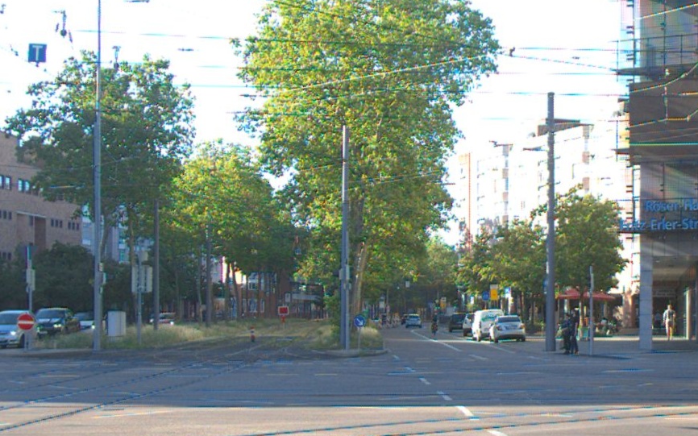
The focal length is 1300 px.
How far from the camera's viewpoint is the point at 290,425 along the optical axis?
1911 centimetres

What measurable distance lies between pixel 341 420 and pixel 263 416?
1.36 m

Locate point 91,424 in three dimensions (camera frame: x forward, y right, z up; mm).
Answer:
(19404, -3761, -2897)

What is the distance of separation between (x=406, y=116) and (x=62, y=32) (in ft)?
134

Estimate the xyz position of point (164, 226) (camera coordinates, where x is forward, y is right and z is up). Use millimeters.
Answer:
(75034, -10343, -506)

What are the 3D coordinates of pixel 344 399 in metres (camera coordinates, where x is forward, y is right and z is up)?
(25.24, -0.09, -3.36)

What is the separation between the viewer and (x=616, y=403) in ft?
76.5

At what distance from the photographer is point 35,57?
2239cm

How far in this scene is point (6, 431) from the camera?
60.6 feet

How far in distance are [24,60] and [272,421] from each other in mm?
7198

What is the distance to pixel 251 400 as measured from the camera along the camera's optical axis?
25330mm

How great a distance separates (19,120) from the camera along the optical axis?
6476cm

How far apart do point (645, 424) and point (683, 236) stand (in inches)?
1491

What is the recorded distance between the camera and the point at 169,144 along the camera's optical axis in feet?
243

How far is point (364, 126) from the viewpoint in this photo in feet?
186

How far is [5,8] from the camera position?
20149mm

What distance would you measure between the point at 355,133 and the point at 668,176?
46.5 feet
